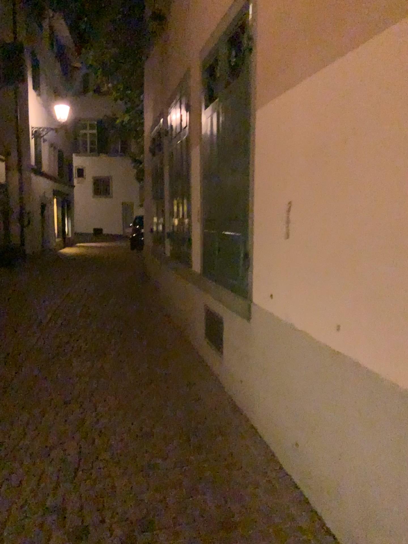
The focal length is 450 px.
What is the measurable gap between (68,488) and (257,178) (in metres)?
2.23

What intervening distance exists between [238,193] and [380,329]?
202cm

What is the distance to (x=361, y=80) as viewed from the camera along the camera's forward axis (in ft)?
6.01

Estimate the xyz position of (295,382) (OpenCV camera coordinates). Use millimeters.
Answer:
(518, 653, 2537)

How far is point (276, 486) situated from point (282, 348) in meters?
0.75

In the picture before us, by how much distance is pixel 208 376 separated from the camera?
13.4 feet

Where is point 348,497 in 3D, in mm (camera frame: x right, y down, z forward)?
(646, 1028, 2010)

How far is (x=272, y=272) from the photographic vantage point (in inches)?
113

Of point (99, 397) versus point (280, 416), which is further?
point (99, 397)

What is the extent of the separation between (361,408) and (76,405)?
2.37 meters

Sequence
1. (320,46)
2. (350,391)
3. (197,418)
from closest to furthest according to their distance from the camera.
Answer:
1. (350,391)
2. (320,46)
3. (197,418)

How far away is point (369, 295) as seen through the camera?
70.8 inches

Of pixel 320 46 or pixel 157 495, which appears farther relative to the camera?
pixel 157 495

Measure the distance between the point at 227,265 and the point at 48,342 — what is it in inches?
88.8

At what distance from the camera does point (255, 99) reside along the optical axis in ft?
10.1

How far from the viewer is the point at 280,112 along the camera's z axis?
8.65 feet

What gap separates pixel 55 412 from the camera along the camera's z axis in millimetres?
3408

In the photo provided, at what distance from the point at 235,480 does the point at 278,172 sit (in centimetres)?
179

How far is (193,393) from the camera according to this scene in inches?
146

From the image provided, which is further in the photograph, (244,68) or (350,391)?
(244,68)

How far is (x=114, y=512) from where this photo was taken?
2332mm

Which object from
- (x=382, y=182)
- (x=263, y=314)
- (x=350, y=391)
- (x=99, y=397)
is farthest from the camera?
(x=99, y=397)

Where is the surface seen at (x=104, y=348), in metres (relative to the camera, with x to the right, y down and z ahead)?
(-1.03, 0.86, 4.69)
